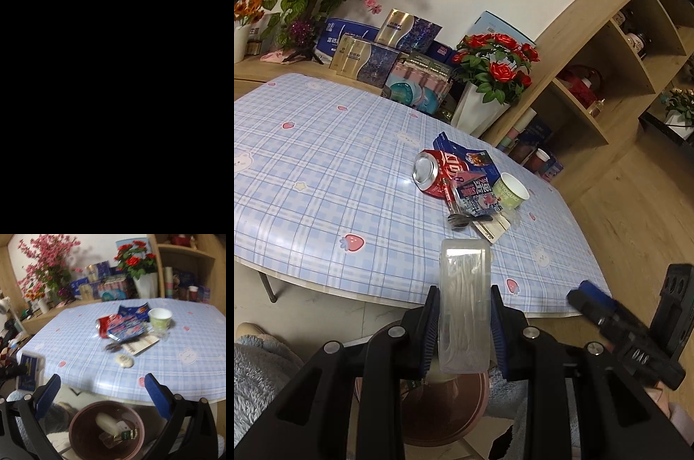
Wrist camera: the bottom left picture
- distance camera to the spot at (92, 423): 39.4 centimeters
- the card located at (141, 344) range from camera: 30.5 centimeters
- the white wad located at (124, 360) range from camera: 27.3 centimeters
